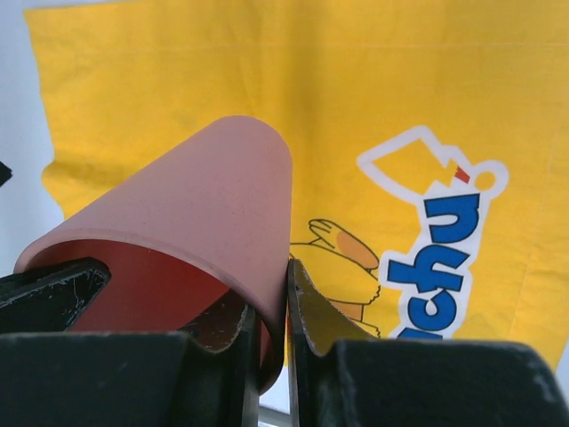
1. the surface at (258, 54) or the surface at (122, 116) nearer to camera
surface at (258, 54)
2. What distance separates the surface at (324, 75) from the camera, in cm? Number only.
29.3
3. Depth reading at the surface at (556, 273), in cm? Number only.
29.3
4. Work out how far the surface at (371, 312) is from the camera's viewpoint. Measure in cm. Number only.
35.2
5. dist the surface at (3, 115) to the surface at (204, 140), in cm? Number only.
38.2
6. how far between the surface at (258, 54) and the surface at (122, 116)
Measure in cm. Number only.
16.1
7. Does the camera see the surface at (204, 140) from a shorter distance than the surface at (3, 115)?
yep
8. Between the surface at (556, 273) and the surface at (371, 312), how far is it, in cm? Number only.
16.3
